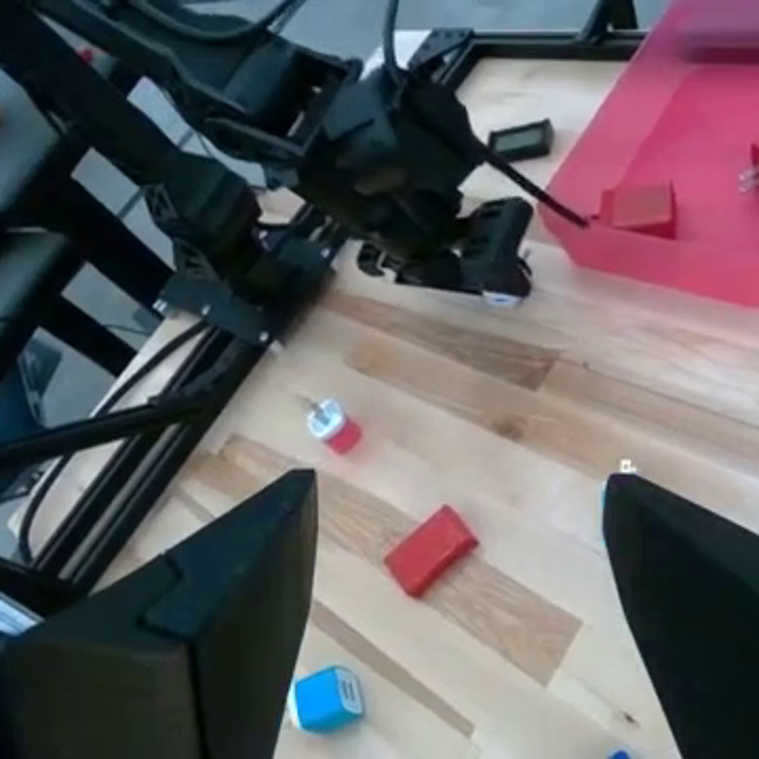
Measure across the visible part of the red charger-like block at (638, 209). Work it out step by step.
True size ≈ 5.8 cm
Edges: (599, 209), (675, 209)
Apparent size = 675 - 599 = 76 px
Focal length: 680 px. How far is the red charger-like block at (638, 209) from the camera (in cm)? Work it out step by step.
Distance = focal length * true size / apparent size = 680 * 5.8 / 76 = 51.9 cm
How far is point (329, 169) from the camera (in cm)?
43.7
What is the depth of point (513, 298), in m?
0.573
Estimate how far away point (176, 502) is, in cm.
65.0
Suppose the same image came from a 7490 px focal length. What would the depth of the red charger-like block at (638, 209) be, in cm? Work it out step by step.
Distance = focal length * true size / apparent size = 7490 * 5.8 / 76 = 571.6 cm
